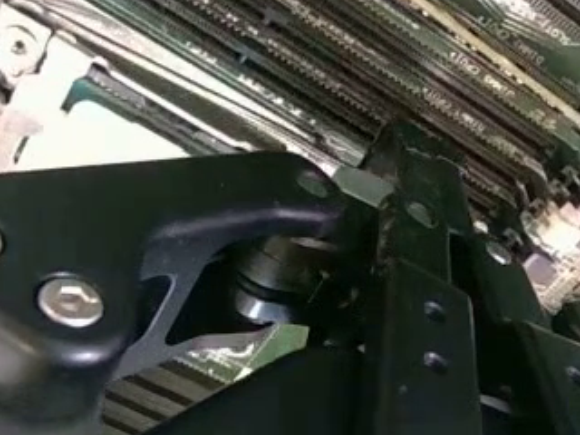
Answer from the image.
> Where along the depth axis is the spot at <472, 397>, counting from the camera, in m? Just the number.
0.078
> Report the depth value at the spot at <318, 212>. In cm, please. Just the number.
10.6
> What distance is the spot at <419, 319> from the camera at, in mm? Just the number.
87
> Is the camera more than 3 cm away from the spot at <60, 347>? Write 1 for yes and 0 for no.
1
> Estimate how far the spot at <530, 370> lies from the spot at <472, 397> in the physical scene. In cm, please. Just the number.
1.5
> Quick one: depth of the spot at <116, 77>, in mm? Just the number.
161
